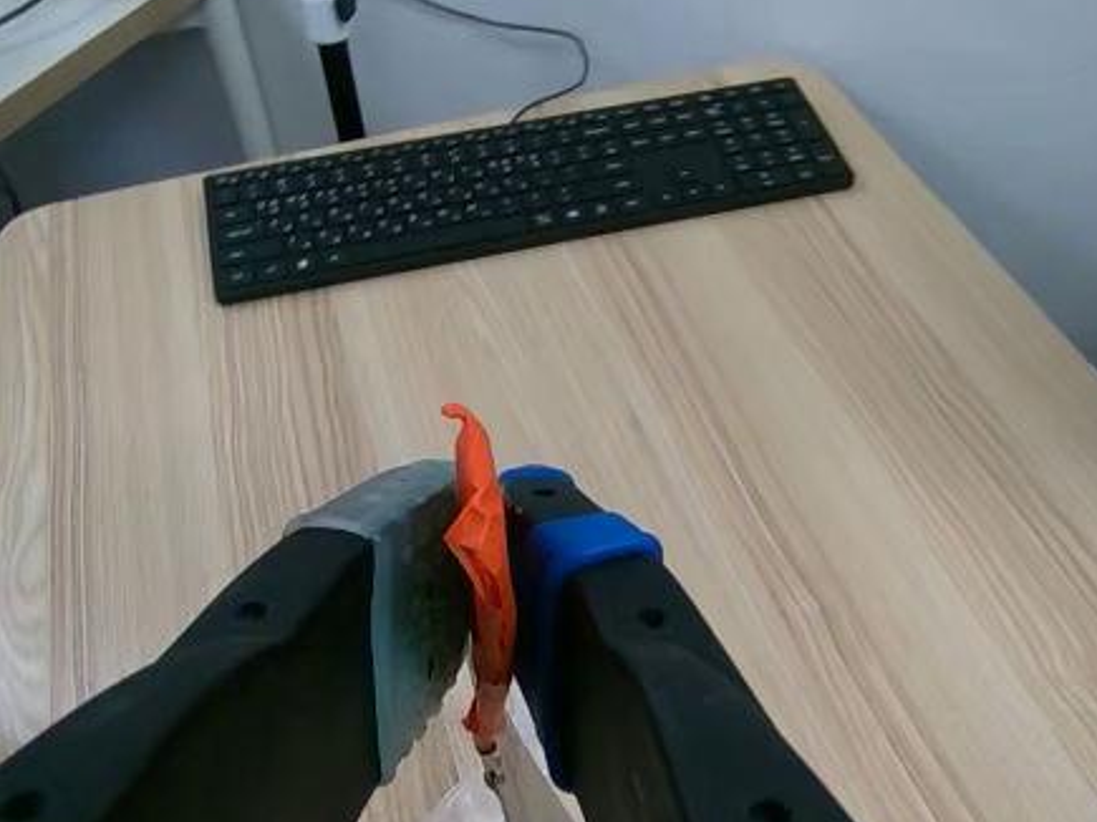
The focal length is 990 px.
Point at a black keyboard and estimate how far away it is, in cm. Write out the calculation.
Location: (296, 225)
Edges: (211, 240), (824, 131)
Apparent span = sqrt((824 - 211)**2 + (240 - 131)**2) = 623 px
Real span ~ 41.7 cm
Distance from the camera = focal length * real span / apparent span = 990 * 41.7 / 623 = 66.3 cm
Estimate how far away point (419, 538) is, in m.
0.113
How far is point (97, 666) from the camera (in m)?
0.451
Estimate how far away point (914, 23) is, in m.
0.713
